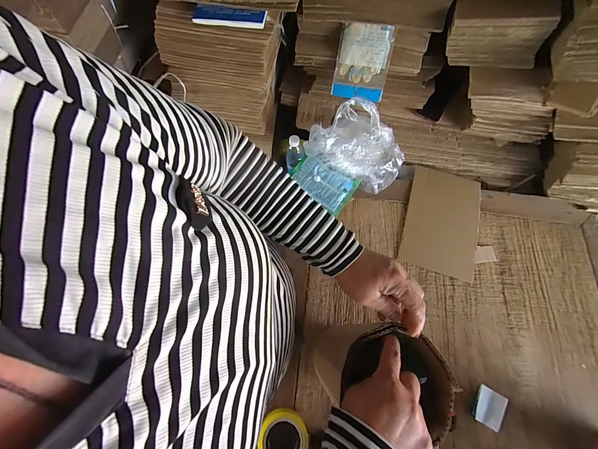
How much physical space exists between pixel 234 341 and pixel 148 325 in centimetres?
6.5

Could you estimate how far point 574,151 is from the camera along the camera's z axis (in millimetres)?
707

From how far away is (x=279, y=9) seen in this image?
57.7cm

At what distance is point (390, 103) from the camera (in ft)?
2.585

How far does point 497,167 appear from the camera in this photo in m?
0.858

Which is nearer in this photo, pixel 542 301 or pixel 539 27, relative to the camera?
pixel 539 27

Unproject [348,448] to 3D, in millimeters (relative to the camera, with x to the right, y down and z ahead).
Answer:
(45, 205, 238)

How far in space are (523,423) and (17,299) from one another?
3.013ft

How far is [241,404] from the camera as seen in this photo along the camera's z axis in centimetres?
20.1

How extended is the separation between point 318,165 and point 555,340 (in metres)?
0.799

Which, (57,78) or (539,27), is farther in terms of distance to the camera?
(539,27)

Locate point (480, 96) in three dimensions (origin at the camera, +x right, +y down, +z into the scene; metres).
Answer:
(0.481, -0.339, 0.689)

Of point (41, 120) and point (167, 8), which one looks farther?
point (167, 8)

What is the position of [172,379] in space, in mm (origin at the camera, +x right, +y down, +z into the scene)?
(-77, 94, 158)

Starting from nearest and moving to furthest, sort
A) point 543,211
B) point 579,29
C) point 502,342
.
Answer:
point 579,29, point 502,342, point 543,211

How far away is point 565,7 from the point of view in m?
0.542

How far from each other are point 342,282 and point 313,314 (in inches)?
15.87

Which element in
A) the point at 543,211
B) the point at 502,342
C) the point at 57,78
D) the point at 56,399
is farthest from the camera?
the point at 543,211

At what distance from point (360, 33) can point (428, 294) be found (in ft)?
2.316

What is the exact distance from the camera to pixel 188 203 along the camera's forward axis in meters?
0.187

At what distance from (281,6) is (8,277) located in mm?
687

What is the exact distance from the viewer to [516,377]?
64.7 centimetres

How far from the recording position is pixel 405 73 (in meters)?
0.718
